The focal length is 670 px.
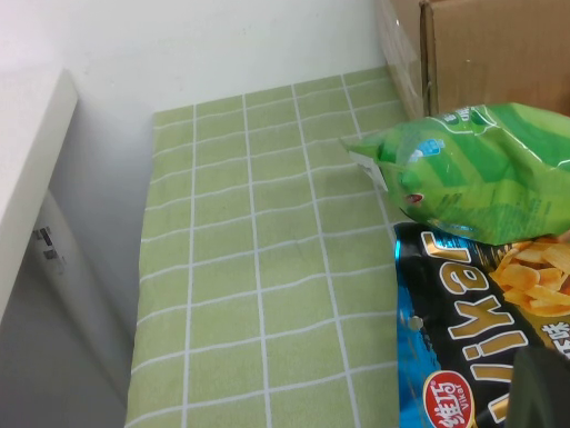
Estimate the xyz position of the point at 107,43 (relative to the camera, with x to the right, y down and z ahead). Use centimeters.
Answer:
(-16.3, -15.7, 62.8)

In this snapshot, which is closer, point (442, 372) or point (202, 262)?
point (442, 372)

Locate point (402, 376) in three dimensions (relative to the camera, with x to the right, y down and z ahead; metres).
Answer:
(0.057, 0.079, 0.326)

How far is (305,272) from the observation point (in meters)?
0.44

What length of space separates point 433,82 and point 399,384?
192 millimetres

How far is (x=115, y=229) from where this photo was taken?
0.77 m

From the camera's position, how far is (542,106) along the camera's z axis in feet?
1.41

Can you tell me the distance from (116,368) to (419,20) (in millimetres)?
568

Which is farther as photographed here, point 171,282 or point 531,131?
point 171,282

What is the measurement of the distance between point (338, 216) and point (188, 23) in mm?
253

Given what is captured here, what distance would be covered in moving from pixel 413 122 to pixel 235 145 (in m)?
0.27

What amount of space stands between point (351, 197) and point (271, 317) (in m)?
0.13

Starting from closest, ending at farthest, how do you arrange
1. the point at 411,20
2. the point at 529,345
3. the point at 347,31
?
the point at 529,345 < the point at 411,20 < the point at 347,31

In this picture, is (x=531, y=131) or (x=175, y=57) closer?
(x=531, y=131)

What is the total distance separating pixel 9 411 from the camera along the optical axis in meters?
0.89

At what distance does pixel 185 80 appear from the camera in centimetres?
65.4

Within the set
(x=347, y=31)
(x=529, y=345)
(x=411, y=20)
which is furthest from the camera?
(x=347, y=31)

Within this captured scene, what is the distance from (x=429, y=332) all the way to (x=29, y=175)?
349 millimetres

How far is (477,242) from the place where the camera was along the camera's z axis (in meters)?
0.36

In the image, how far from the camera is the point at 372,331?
0.39 metres

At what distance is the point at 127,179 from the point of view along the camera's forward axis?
72.5 centimetres

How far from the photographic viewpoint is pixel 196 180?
56.1 centimetres

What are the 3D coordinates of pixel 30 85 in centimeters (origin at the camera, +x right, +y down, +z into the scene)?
(-23.8, -12.1, 64.0)
